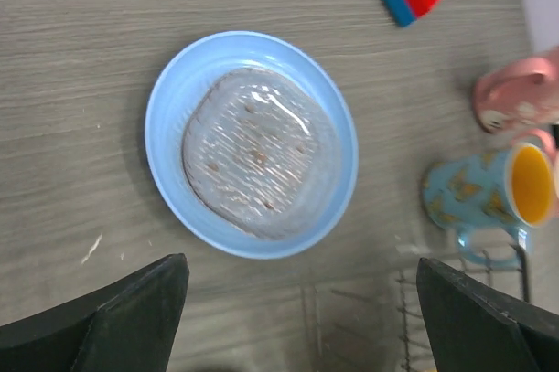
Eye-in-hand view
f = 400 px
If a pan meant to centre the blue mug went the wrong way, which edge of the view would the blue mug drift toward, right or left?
right
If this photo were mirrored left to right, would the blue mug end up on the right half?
no
